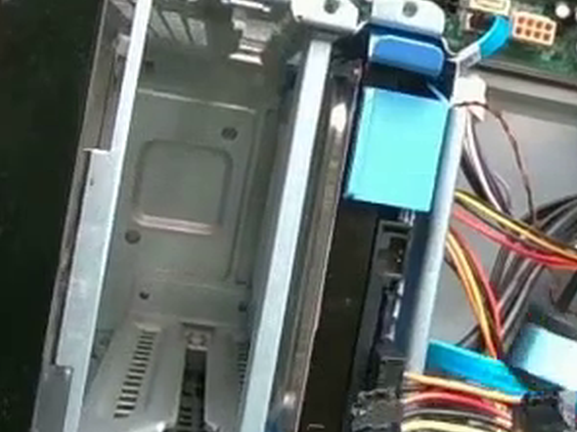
Prompt: How far is the blue rail at (398,153) located from point (310,0)? Give it in cm.
Response: 4.1

Prompt: Depth estimate for point (92,126), please. Give it in cm.
Response: 16.3

Prompt: Depth reading at the blue rail at (398,153)? Give it in cm.
Response: 18.1

Prompt: how far away is point (310,0) from the camera in this shot
Give it in cm.
Response: 17.3

Prompt: Point (562,75) is how far from the camera? Give it in cm.
Response: 33.7

Prompt: the depth at the disk at (362,280)? Give it in cm.
Response: 18.9

